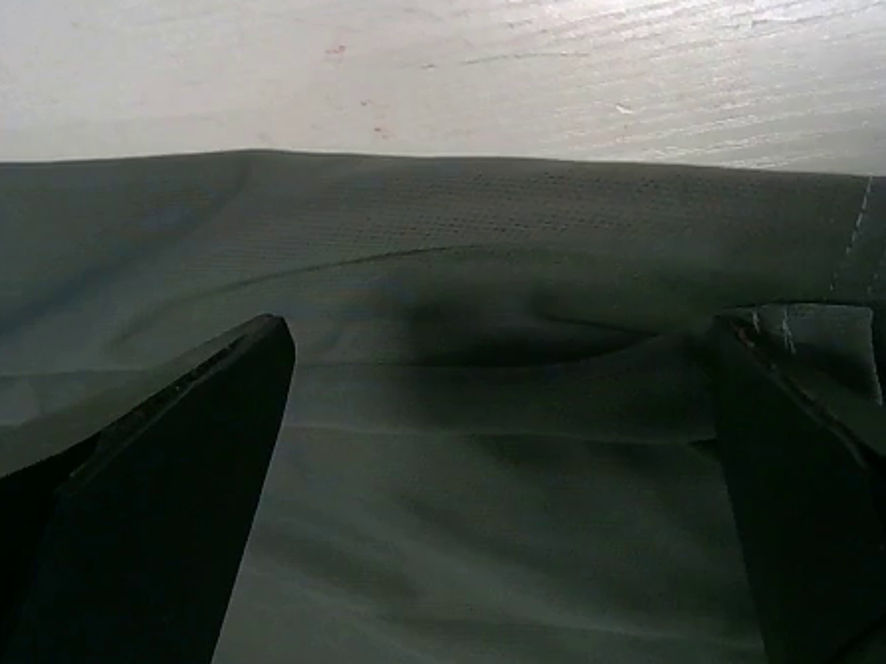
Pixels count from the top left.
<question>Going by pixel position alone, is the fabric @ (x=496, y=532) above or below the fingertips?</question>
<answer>Below</answer>
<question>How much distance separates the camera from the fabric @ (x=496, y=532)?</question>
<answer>Approx. 20.3 centimeters</answer>
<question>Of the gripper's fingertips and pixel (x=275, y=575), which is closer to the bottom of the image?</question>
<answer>Pixel (x=275, y=575)</answer>
